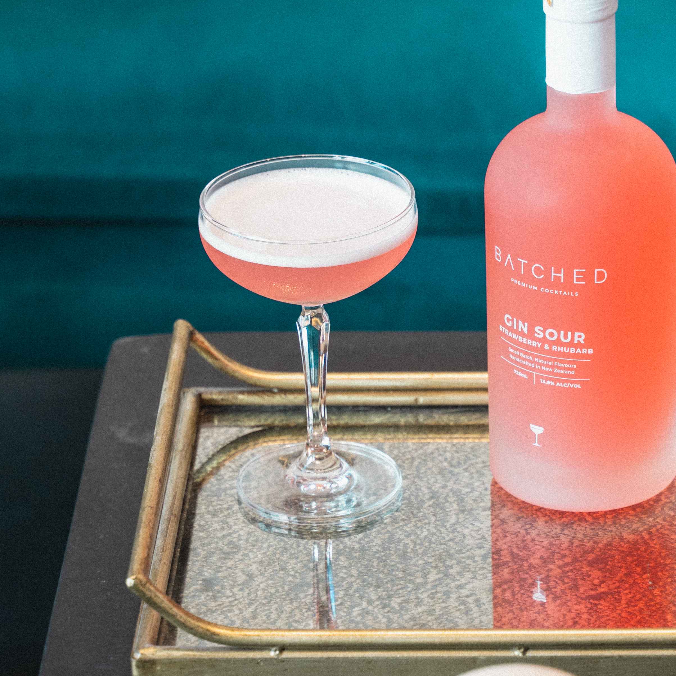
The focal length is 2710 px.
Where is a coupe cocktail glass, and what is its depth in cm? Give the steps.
Position in the image: (310, 269)
Edges: (307, 155), (321, 536)
Size in the image = √((321 − 307)² + (536 − 155)²) = 381 px
Real size ≈ 17.3 cm
Distance = focal length × real size / size in the image = 2710 × 17.3 / 381 = 123.1 cm
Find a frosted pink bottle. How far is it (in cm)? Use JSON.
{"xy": [581, 269], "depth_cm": 116.4}
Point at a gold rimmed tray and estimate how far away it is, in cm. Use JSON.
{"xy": [527, 559], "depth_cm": 120.3}
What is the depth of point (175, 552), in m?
1.209
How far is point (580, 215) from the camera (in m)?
1.158
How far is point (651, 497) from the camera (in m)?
1.245
